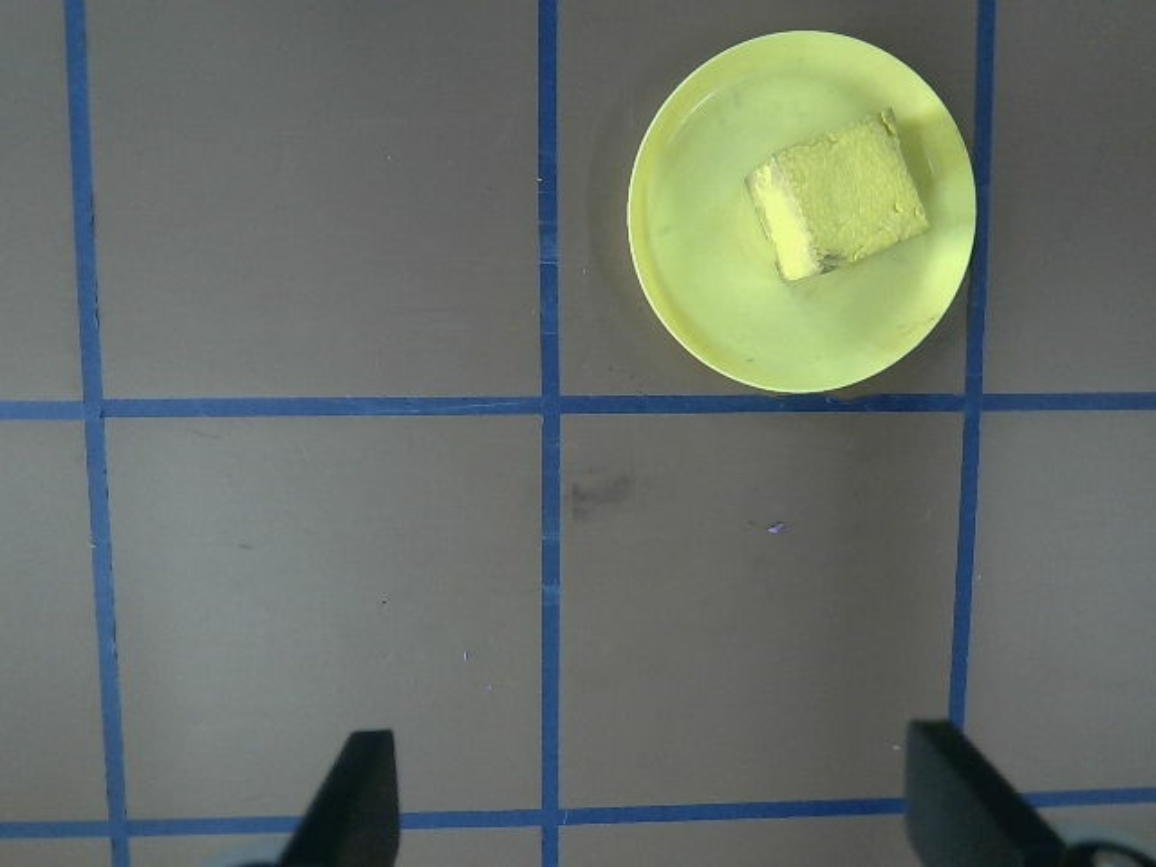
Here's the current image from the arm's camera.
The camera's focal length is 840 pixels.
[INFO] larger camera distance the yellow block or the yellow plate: yellow plate
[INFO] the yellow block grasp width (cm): 7.6
